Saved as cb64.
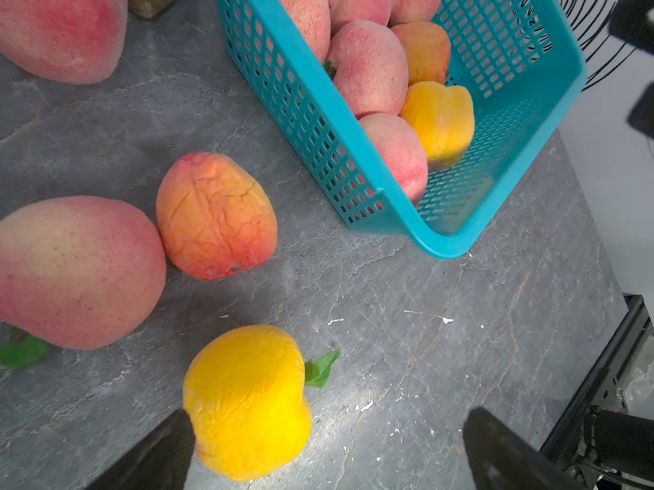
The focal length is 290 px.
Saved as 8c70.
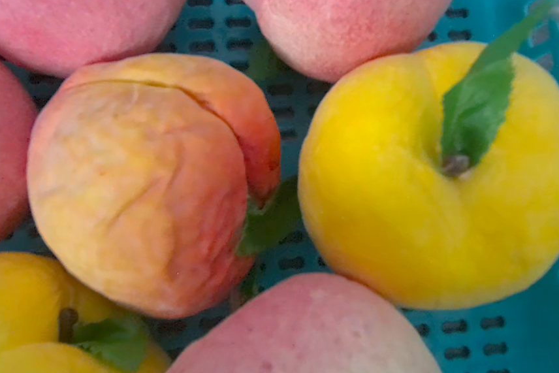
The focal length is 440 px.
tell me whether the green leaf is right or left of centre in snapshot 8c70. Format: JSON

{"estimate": "left"}

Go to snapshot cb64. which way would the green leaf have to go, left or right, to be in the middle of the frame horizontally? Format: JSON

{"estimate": "right"}

